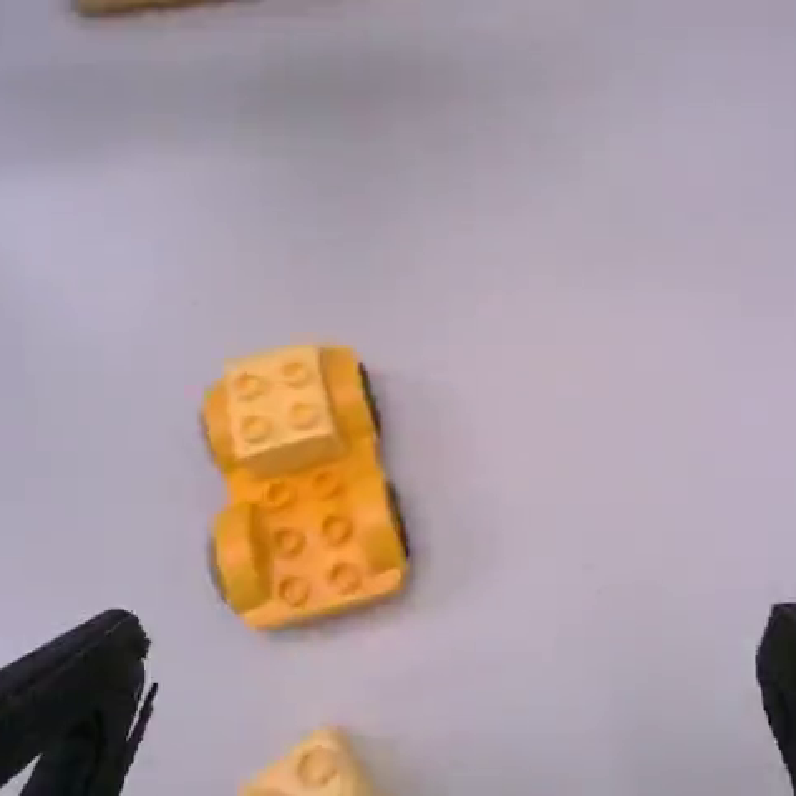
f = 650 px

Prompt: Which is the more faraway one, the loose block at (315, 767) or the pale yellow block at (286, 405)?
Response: the pale yellow block

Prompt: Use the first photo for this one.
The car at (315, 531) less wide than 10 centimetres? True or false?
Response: true

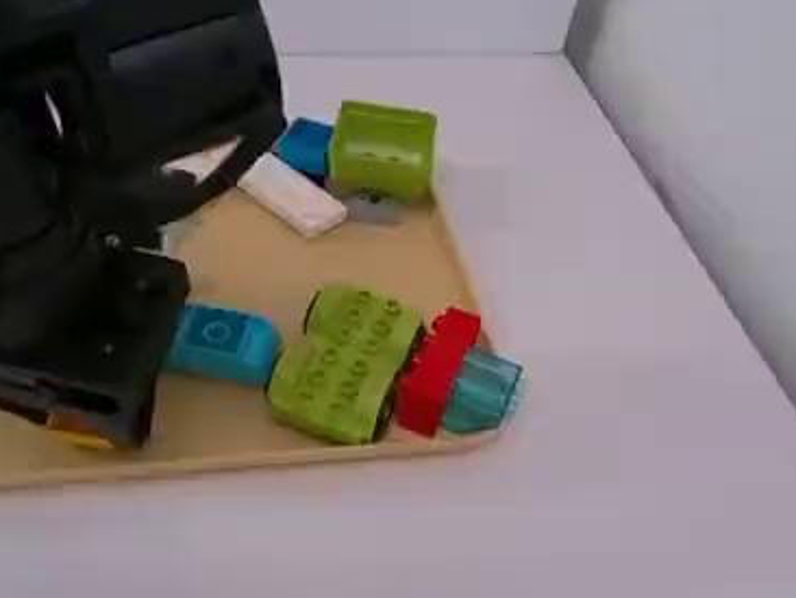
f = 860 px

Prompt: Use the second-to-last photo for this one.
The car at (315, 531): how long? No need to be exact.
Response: 9 centimetres

